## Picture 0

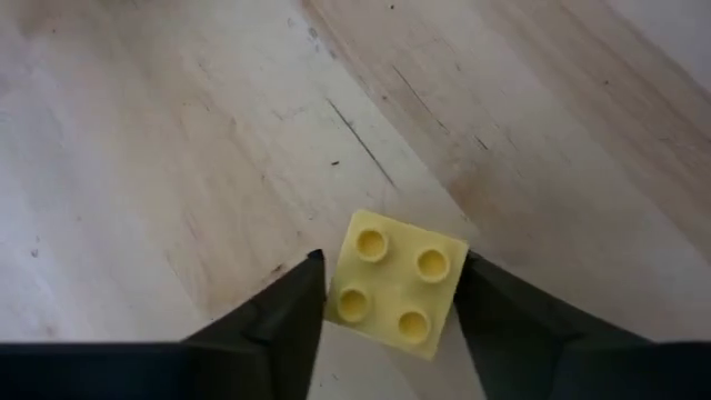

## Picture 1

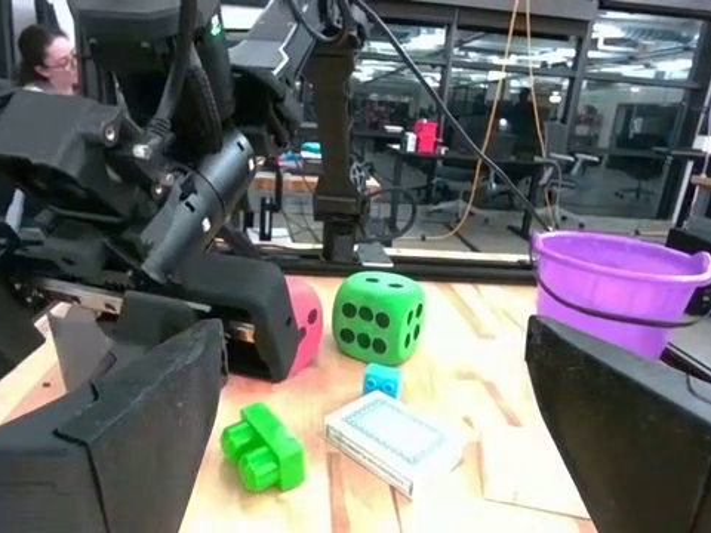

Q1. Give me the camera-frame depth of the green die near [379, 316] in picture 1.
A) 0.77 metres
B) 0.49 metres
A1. B

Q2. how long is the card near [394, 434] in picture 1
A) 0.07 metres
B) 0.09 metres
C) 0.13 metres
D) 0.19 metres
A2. B

